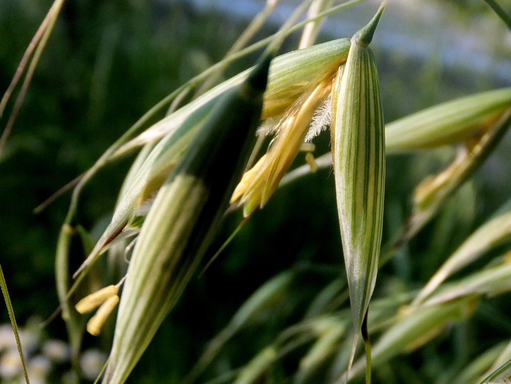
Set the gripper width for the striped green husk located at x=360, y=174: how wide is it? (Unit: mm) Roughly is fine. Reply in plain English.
Just about 4mm.
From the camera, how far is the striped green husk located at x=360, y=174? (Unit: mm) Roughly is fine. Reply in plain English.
About 55mm.
